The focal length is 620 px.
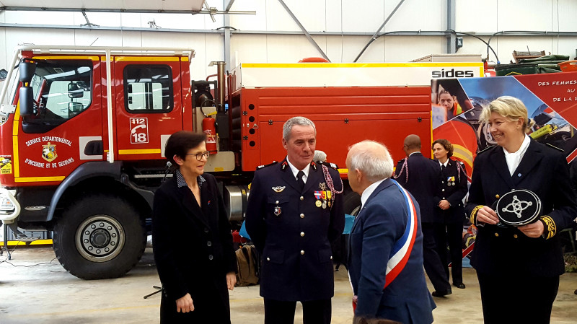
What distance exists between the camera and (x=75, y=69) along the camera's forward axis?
7.84 metres

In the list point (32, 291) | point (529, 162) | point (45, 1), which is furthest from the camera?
point (45, 1)

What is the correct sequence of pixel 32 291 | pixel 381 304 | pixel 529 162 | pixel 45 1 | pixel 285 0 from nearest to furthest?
pixel 381 304 → pixel 529 162 → pixel 32 291 → pixel 45 1 → pixel 285 0

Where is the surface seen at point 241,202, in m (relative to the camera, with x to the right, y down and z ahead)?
(-0.61, 0.53, 8.10)

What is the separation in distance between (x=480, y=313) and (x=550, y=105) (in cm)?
311

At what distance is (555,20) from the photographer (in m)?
15.8

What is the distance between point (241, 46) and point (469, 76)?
708 cm

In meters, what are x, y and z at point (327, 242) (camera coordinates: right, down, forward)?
(0.24, 0.50, 3.85)

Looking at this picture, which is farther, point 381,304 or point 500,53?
point 500,53

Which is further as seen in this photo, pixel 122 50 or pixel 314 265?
pixel 122 50

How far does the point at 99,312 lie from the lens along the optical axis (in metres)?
6.37

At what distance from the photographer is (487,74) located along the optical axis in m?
8.84

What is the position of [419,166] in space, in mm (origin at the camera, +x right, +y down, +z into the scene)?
(1432, 47, 6777)

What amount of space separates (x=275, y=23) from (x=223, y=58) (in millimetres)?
1500

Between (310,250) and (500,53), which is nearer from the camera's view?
(310,250)

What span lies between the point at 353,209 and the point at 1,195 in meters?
4.51

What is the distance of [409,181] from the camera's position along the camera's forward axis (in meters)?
6.85

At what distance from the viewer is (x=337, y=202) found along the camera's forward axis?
3.95 metres

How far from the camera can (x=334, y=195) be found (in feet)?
12.8

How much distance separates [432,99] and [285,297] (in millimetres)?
5156

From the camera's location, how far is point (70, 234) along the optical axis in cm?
782

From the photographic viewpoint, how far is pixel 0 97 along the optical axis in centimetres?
759

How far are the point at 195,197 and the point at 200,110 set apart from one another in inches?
195
